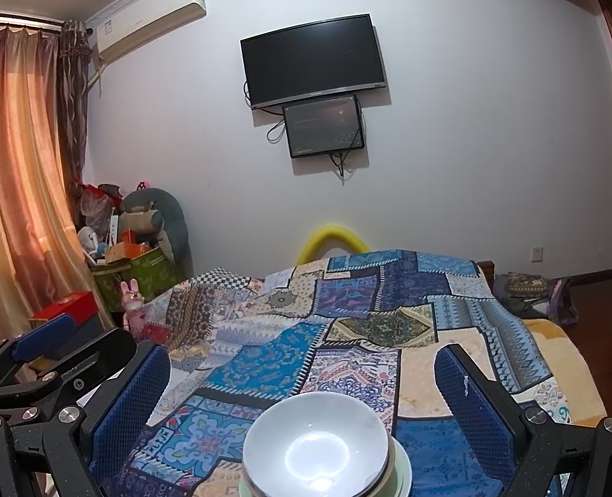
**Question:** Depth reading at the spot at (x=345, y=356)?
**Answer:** 0.56 meters or so.

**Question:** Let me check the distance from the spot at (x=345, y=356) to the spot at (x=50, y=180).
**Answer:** It comes to 2.00 meters.

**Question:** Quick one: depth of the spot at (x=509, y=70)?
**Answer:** That's 1.34 meters.

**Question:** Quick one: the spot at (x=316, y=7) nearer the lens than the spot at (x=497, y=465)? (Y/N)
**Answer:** N

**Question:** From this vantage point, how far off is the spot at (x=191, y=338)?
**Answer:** Approximately 1.07 meters.

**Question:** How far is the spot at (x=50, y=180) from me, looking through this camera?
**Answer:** Depth: 1.48 meters.

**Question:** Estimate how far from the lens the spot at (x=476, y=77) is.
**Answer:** Roughly 1.40 meters from the viewpoint.

